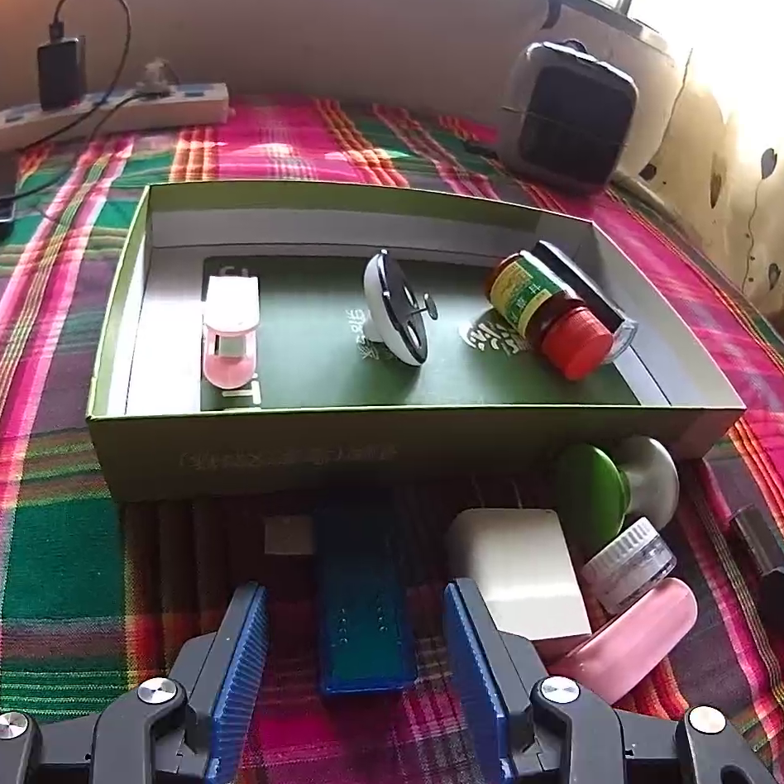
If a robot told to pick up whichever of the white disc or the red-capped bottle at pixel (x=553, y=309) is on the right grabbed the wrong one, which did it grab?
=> the white disc
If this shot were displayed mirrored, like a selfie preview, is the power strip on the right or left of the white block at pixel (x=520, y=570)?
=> right
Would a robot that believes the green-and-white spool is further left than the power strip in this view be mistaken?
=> yes
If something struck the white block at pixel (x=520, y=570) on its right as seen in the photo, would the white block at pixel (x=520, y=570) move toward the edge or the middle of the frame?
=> the middle
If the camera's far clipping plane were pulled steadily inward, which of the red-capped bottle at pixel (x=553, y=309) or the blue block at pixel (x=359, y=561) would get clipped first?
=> the red-capped bottle
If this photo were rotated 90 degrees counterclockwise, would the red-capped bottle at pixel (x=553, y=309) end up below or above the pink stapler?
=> above
